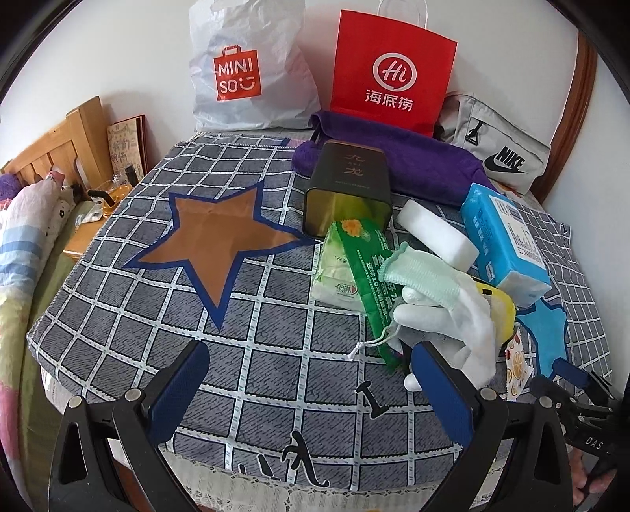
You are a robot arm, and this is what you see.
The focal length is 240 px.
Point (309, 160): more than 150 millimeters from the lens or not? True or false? True
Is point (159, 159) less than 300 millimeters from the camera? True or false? False
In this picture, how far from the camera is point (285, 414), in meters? Approximately 0.146 meters
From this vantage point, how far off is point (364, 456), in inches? Approximately 5.1 inches
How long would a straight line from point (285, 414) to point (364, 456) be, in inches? Approximately 2.5 inches
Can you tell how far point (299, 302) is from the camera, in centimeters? Approximately 19.9 centimeters
